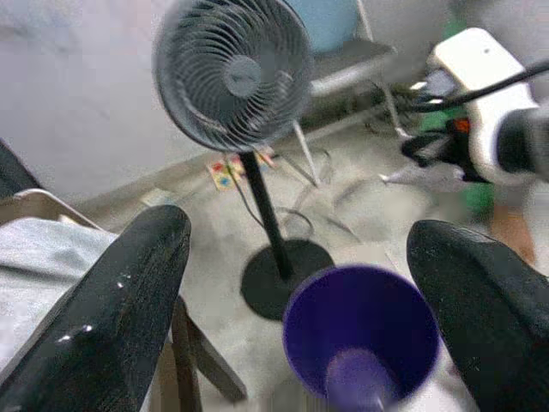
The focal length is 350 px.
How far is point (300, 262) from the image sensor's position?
3.442ft

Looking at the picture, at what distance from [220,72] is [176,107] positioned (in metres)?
0.089

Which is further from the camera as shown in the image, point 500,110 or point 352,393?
point 352,393

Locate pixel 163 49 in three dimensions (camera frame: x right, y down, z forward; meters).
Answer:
(-0.164, -0.227, 0.499)

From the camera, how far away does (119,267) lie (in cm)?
6.6

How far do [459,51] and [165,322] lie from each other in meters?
0.271

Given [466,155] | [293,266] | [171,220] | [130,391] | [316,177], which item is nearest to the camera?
[130,391]

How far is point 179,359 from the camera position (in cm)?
47.5

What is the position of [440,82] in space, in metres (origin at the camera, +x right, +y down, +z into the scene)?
(0.120, -0.090, 0.252)

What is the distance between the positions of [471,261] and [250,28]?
549 millimetres

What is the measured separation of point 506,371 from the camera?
64 millimetres

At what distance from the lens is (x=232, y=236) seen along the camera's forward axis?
119.6 cm

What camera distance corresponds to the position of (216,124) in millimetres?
589

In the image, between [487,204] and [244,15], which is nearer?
[244,15]

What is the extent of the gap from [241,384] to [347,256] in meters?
0.471

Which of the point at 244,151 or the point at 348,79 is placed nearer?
the point at 244,151

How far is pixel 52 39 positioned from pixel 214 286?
914mm

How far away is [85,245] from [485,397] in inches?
13.73

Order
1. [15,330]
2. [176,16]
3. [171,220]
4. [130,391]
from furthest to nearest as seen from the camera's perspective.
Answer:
[176,16] > [15,330] > [171,220] > [130,391]

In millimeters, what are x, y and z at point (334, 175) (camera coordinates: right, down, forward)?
(221, -117, 1320)

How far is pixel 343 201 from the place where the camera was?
1223 mm

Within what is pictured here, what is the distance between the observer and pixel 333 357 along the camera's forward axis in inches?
32.91

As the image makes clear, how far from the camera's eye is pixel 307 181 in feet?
4.335
